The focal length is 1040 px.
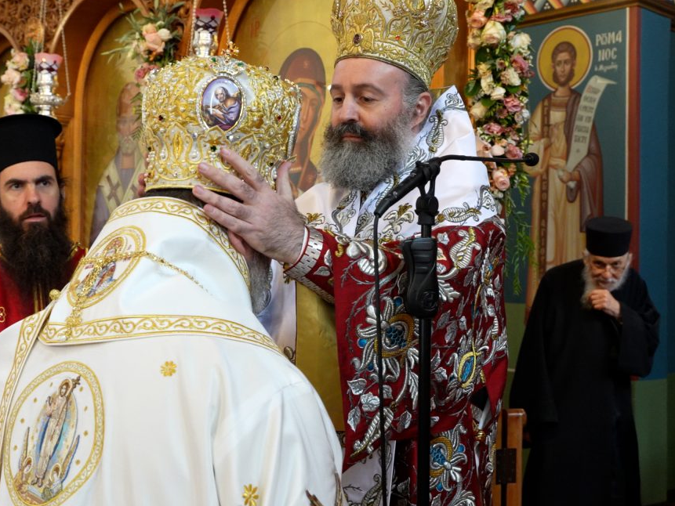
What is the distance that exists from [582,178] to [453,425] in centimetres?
518

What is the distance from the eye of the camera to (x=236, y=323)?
1.63m

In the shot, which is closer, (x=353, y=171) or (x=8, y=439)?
(x=8, y=439)

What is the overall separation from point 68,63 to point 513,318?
364 centimetres

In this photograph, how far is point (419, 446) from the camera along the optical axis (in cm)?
206

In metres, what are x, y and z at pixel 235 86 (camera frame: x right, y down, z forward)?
(-0.18, -0.29, 1.84)

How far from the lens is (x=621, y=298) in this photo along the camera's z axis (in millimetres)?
5345

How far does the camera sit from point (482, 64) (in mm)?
3998

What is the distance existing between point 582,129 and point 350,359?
550 centimetres

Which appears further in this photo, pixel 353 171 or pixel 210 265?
pixel 353 171

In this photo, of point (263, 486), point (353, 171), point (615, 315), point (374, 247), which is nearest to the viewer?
point (263, 486)

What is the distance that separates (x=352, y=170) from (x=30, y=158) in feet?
4.67

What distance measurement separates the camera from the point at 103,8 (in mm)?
6850

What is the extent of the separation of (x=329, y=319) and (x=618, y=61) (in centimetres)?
527

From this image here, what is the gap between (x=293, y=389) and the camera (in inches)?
61.8

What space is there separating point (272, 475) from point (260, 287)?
0.61 meters

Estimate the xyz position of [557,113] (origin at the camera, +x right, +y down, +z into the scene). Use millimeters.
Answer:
(1596, -1014, 7530)

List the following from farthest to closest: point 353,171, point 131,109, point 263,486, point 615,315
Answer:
point 131,109, point 615,315, point 353,171, point 263,486

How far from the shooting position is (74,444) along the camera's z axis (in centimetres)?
159

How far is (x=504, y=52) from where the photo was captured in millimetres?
3979

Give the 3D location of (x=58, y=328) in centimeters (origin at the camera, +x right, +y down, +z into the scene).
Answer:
(-45, 12, 168)

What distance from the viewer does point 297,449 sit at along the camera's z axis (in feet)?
5.03

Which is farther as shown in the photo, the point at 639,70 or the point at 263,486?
the point at 639,70
